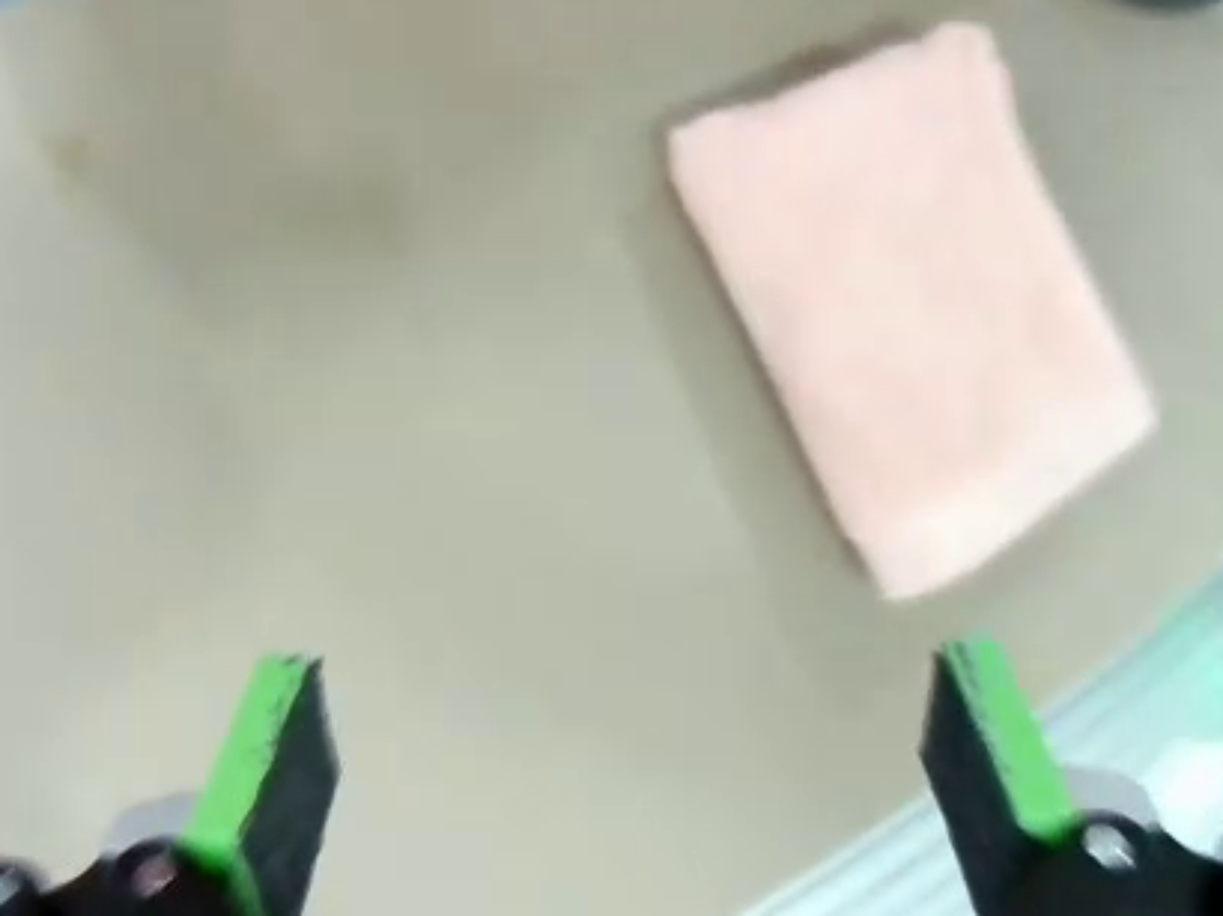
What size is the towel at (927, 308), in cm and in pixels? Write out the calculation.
Real size ≈ 25.8 cm
Edge pixels: (813, 75), (1034, 525)
Size in the image = √((1034 - 813)² + (525 - 75)²) = 501 px
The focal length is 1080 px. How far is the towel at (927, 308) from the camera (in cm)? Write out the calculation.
Depth = focal length × real size / size in the image = 1080 × 25.8 / 501 = 55.6 cm
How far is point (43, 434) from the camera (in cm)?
45.7
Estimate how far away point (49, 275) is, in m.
0.468
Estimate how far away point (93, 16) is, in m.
0.491
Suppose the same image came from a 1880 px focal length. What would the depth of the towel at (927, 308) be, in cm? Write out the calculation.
Depth = focal length × real size / size in the image = 1880 × 25.8 / 501 = 96.8 cm
